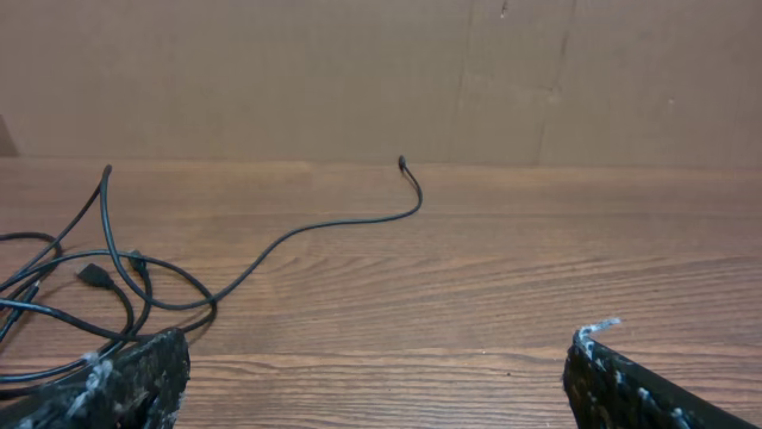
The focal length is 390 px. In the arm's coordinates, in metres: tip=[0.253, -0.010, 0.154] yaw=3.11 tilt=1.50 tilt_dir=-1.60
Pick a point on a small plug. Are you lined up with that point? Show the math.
Small plug: at (91, 273)
Spot straight below the gripper: below the image
Error right in the image: about -0.263 m
Error up in the image: about 0.214 m
Image right, in the arm's axes = (cos(yaw), sin(yaw)) = (cos(3.11), sin(3.11)) = (-1.000, 0.032)
Image up, in the arm's axes = (-sin(yaw), cos(yaw)) = (-0.032, -1.000)
Move = error right * image right + error up * image up = -0.263 * (-1.000, 0.032) + 0.214 * (-0.032, -1.000) = (0.256, -0.222) m
New position = tip + move = (0.253, -0.010) + (0.256, -0.222) = (0.509, -0.232) m
Length of the move = sqrt(0.256^2 + (-0.222)^2) = 0.339 m
Lined up (within 0.02 m)? 0.339 >= 0.02, so no
